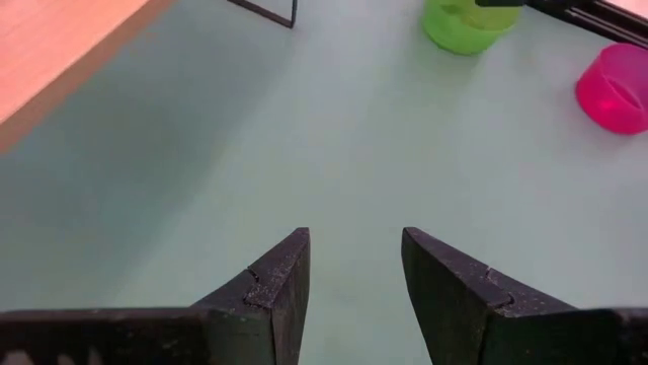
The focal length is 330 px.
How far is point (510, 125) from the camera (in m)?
0.385
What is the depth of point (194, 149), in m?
0.308
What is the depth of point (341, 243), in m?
0.290
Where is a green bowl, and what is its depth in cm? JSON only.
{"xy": [464, 25], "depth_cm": 38.3}
